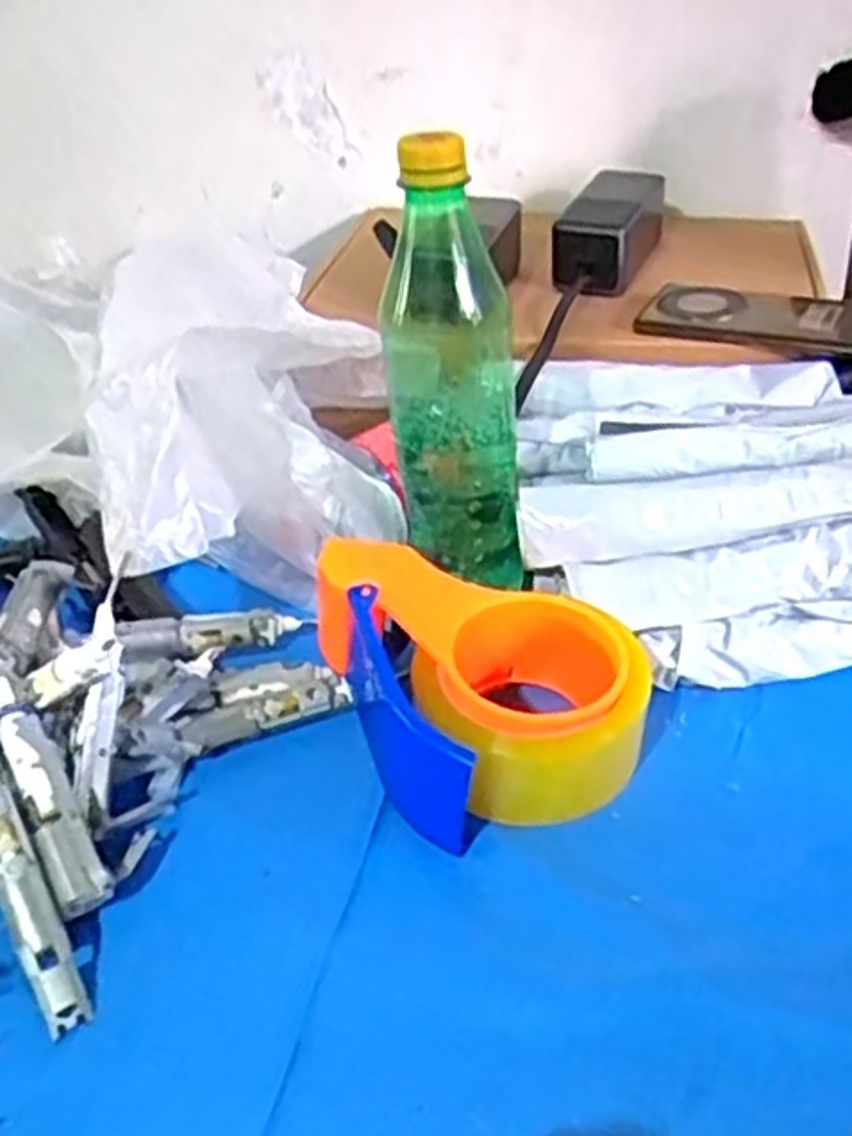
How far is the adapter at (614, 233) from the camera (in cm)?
75.1
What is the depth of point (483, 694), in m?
0.434
